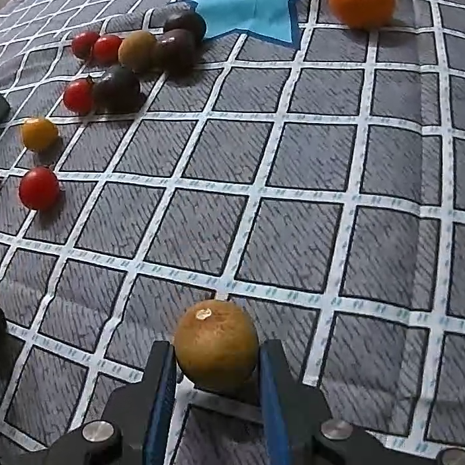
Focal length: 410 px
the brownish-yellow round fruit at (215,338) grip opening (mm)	25
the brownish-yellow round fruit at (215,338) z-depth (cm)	11.1
